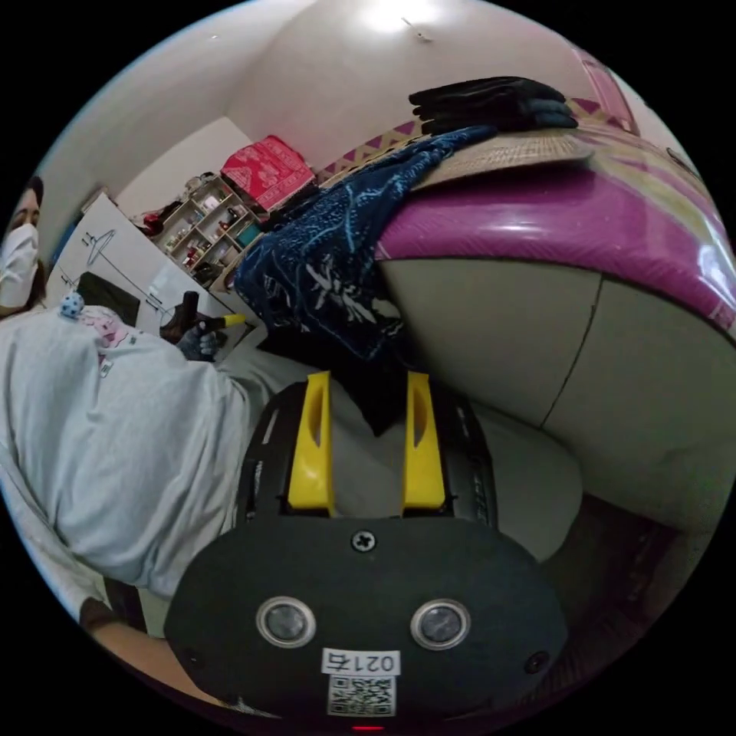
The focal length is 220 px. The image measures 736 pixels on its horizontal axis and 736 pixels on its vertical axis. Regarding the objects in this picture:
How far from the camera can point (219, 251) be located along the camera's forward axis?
7.146ft

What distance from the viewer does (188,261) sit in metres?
1.96

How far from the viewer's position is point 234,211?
2.06 m

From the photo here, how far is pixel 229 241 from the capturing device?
2191 mm

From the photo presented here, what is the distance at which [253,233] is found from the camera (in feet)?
7.62

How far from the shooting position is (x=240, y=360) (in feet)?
1.79
